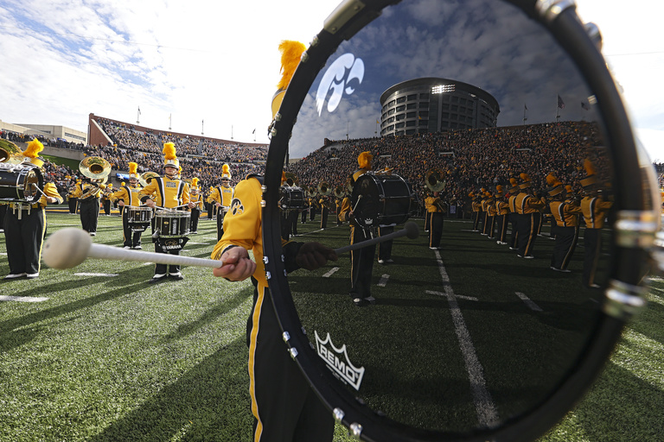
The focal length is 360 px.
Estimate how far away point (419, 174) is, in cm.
76.2
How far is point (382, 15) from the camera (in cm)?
70.6
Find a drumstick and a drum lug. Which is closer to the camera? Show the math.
Drumstick: at (84, 248), depth: about 57.8 cm
Drum lug: at (624, 299), depth: about 41.9 cm
Compare the depths: 41.9 < 57.8
Answer: drum lug
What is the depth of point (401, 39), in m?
0.708
